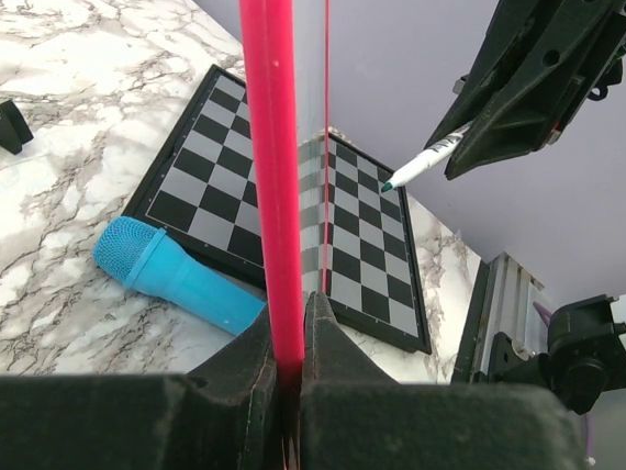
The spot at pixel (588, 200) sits 0.626 meters from the camera.
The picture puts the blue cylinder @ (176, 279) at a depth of 0.306 meters.
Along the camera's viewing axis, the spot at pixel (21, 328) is 0.265 meters out.
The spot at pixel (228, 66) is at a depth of 0.635 meters.
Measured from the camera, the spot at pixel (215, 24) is 0.703 meters away.
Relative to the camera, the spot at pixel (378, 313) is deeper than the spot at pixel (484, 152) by 0.171 meters.
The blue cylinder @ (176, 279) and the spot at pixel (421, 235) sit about 0.409 meters from each other.
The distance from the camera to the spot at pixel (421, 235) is 0.625 meters.
